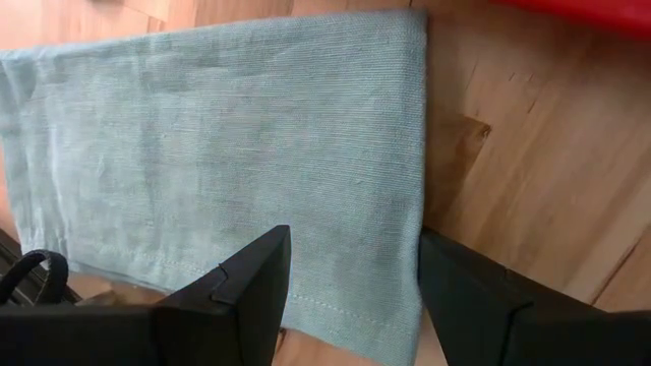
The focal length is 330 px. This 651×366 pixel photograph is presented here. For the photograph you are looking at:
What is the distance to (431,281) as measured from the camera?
95 mm

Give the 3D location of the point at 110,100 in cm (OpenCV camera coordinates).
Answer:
(-10.2, -4.0, 15.4)

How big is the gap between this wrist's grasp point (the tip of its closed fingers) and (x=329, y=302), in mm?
31

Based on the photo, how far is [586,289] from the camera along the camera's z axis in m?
0.092

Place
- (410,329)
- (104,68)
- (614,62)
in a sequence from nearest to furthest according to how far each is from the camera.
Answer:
(614,62), (410,329), (104,68)

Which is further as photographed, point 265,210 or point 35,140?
point 35,140

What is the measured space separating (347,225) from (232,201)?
0.050m

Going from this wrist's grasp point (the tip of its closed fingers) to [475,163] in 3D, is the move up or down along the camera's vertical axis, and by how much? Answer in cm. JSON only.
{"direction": "up", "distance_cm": 2.6}

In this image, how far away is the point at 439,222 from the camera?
10.5 centimetres

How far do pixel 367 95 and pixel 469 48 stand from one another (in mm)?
31

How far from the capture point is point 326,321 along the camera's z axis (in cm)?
12.7

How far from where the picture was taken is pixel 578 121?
0.084 m

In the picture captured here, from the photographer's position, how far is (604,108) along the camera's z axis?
81 mm

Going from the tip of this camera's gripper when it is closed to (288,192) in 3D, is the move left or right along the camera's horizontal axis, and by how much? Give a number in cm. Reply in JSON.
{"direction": "left", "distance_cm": 2.5}

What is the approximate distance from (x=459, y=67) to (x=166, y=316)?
92 millimetres

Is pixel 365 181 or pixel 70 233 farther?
pixel 70 233

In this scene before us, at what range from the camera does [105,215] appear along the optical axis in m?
0.171

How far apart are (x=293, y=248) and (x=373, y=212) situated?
0.036 m

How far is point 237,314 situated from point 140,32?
134 mm

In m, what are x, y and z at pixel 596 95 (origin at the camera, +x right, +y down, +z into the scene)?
(0.067, -0.023, 0.081)

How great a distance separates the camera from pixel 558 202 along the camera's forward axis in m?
0.091

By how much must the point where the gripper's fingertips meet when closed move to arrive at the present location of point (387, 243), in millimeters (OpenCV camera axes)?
(10, 0, 1)

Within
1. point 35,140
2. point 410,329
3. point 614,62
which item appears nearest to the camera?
point 614,62

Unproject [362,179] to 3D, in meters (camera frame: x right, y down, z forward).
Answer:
(0.011, -0.002, 0.109)

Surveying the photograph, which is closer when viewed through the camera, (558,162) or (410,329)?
(558,162)

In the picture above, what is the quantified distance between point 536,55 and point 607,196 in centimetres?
4.2

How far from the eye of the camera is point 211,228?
0.143 m
